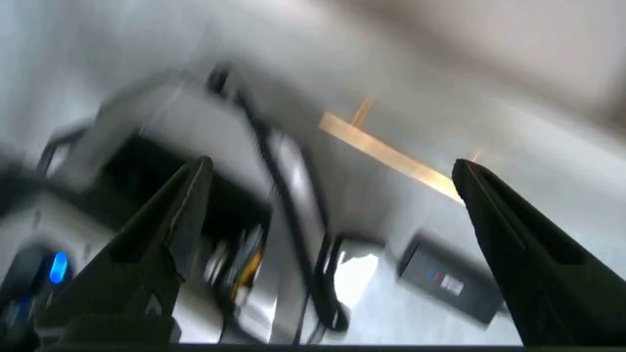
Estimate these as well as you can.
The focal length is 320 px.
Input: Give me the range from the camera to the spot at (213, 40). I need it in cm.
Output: 79.5 cm.
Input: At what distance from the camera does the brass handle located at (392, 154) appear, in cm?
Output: 74.6 cm.
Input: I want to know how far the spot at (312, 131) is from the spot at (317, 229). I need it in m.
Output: 0.328 m.
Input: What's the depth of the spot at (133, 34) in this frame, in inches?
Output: 32.4 in.
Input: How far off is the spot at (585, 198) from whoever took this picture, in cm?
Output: 70.4 cm.
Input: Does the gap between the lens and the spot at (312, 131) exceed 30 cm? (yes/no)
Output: Yes.
